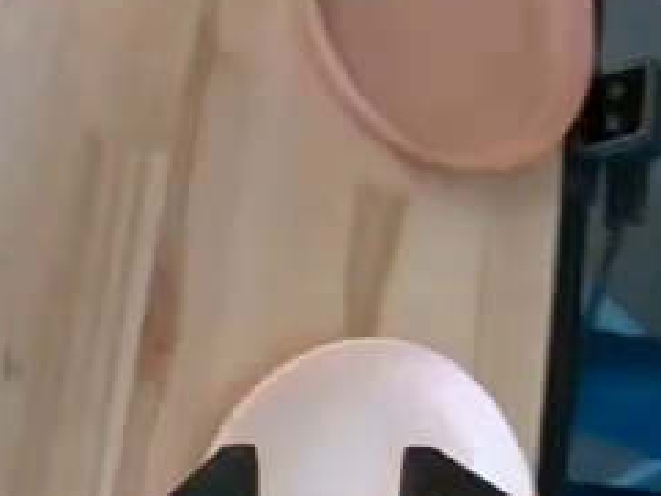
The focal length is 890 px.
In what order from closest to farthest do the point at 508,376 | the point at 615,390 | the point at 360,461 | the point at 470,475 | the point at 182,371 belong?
the point at 470,475, the point at 182,371, the point at 360,461, the point at 508,376, the point at 615,390

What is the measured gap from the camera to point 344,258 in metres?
0.43

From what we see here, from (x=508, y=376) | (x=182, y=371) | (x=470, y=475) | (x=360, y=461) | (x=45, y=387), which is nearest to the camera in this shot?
(x=470, y=475)

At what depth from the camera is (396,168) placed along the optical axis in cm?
45.4

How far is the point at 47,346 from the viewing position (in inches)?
13.56

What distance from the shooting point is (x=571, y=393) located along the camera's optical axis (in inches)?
19.42

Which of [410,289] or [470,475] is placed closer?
[470,475]

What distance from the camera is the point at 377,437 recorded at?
1.365 feet

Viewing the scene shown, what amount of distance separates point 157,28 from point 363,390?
0.19 meters

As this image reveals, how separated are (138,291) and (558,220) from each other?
25.1 cm

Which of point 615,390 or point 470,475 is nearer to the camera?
point 470,475

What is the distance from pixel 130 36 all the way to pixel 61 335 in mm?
134

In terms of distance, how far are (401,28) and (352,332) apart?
16.0 centimetres

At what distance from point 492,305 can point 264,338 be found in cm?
13.7

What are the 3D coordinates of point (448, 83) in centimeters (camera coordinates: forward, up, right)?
(47.9, 8.4, 6.0)

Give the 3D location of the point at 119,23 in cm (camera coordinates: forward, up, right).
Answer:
(38.7, 9.6, -9.2)

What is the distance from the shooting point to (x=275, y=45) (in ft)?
1.40

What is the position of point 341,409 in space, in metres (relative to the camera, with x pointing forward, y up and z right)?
(0.408, -0.075, 0.005)

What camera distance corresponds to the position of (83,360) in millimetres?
351

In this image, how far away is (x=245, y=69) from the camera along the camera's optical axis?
41.7 centimetres

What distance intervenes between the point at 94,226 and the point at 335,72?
0.453 feet

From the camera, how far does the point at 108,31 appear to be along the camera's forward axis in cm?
38.3

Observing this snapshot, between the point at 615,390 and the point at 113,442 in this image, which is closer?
the point at 113,442
